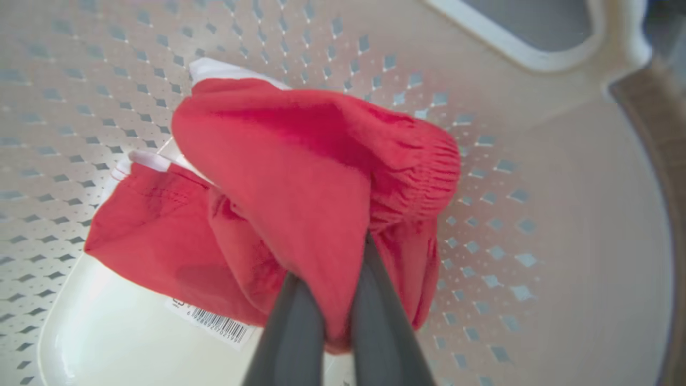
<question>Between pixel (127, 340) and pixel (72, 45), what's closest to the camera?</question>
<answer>Pixel (72, 45).</answer>
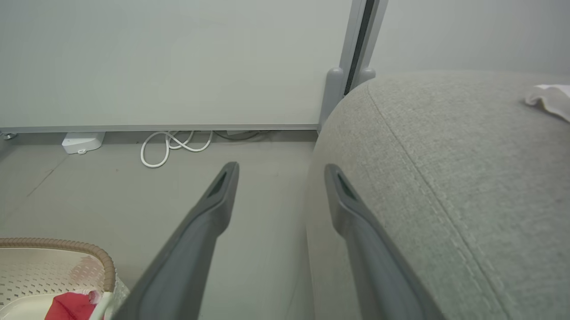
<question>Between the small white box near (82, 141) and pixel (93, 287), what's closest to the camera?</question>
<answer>Pixel (93, 287).</answer>
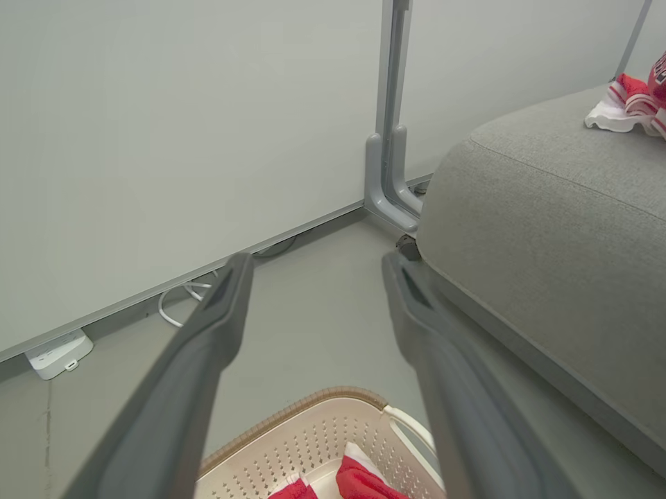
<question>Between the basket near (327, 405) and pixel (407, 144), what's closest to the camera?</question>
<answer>The basket near (327, 405).</answer>
